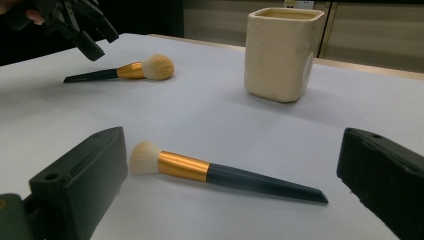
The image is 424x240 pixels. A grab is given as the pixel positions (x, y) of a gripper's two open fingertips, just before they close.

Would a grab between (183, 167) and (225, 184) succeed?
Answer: No

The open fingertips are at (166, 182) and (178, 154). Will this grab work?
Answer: Yes

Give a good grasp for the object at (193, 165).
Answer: [[219, 196], [226, 163]]

